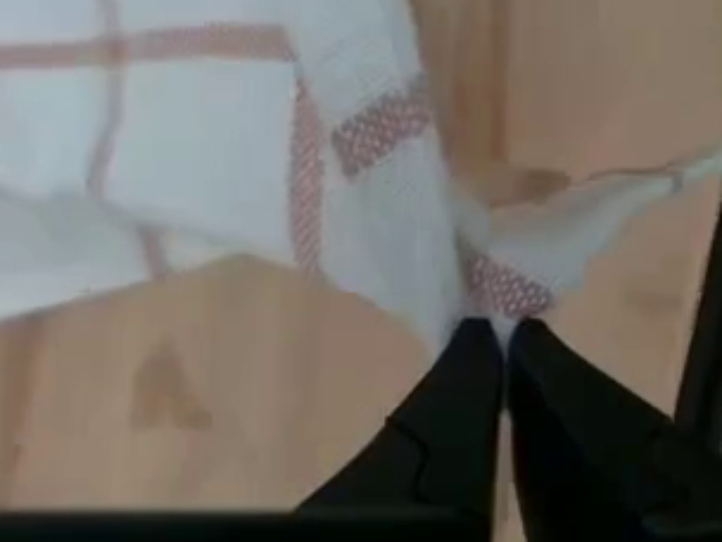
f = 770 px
the surface at column 642, row 253 z distance from camera: 25.2cm
Euclidean the surface at column 623, row 51–the surface at column 96, row 338: 19.4cm
the surface at column 53, row 391 or the surface at column 77, row 8 in front: the surface at column 77, row 8
the surface at column 499, row 70 distance from lens: 23.7cm
the surface at column 96, row 338 distance to camera: 26.1cm
camera range to the surface at column 623, row 51: 23.4cm
